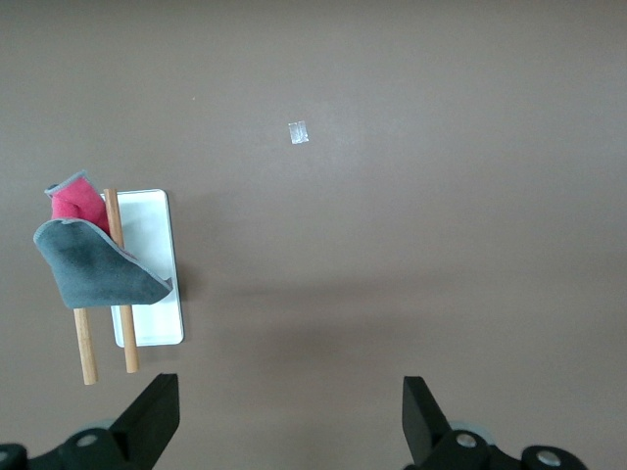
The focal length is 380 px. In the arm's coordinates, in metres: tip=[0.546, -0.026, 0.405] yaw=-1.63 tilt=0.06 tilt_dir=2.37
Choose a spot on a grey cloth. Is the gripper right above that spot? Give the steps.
Grey cloth: pixel (96, 274)
Spot straight below the gripper: (321, 243)
Error right in the image ≈ -0.263 m
Error up in the image ≈ -0.014 m
Image right, in the arm's axes = (cos(yaw), sin(yaw)) = (cos(-1.63), sin(-1.63)) = (-0.059, -0.998)
Image up, in the arm's axes = (-sin(yaw), cos(yaw)) = (0.998, -0.059)
Move = error right * image right + error up * image up = -0.263 * (-0.059, -0.998) + (-0.014) * (0.998, -0.059) = (0.002, 0.263) m
Target = tip + move = (0.546, -0.026) + (0.002, 0.263) = (0.548, 0.237) m
Distance to move = sqrt(0.002^2 + 0.263^2) = 0.263 m
Lined up (within 0.02 m)? 0.263 >= 0.02, so no
